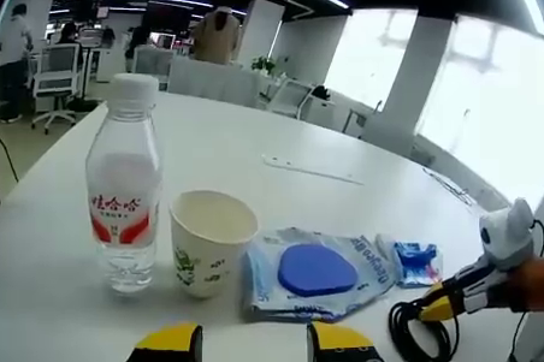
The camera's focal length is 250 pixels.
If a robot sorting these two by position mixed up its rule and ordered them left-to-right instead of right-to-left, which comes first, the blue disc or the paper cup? the paper cup
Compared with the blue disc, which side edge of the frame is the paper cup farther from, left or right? right
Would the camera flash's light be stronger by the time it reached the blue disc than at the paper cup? no
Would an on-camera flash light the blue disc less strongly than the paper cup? yes
